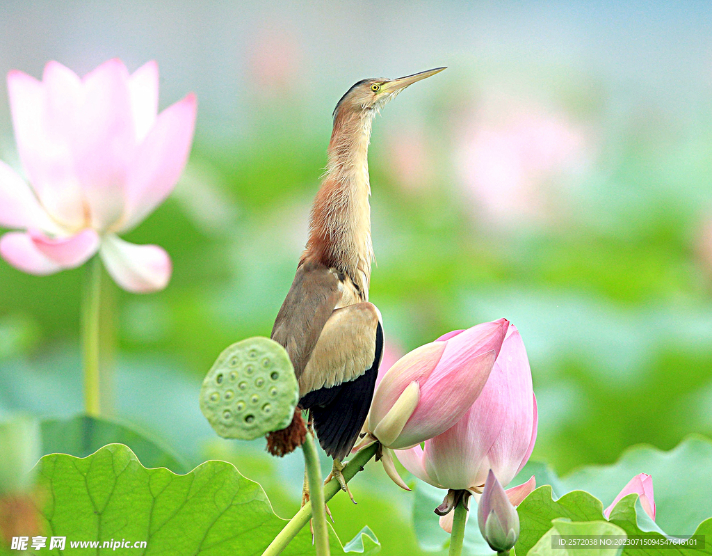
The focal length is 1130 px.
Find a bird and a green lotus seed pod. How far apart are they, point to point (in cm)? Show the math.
Bird: at (338, 291), depth ≈ 80.9 cm
Green lotus seed pod: at (249, 390), depth ≈ 63.6 cm
Gap across the image ≈ 7.1 cm
Depth gap = 80.9 - 63.6 = 17.3 cm
Total distance = sqrt(gap across the image^2 + depth gap^2) = sqrt(7.1^2 + 17.3^2) = 18.7 cm
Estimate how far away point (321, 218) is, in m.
0.836
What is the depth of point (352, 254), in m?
0.832
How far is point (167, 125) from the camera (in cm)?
107.1
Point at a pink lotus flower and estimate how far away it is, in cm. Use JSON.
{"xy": [485, 433], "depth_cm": 76.7}
